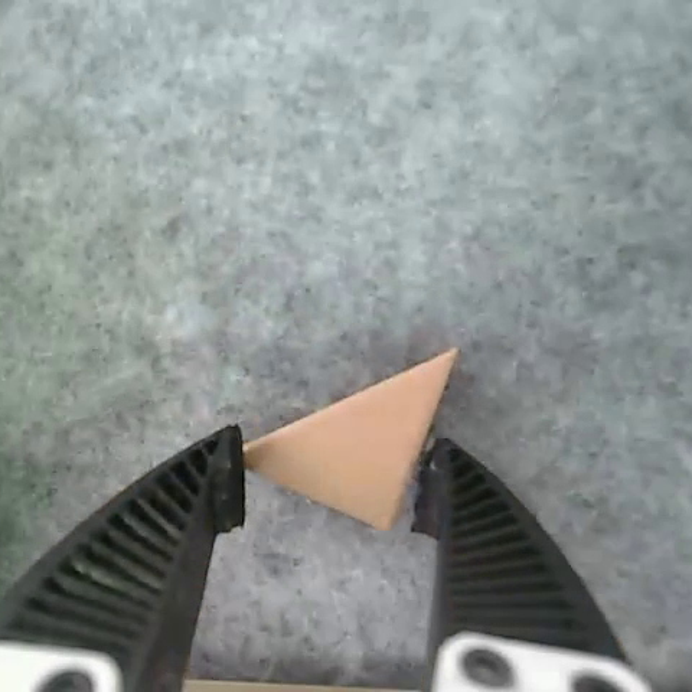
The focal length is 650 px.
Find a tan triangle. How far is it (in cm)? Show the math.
Pixel: (351, 453)
Edge pixels: (347, 398), (398, 510)
Size in the image = √((398 - 347)² + (510 - 398)²) = 123 px
Actual size ≈ 2.1 cm
Depth = focal length · actual size / size in the image = 650 · 2.1 / 123 = 11.1 cm
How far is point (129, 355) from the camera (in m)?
0.138
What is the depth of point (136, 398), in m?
0.138
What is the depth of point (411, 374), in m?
0.114
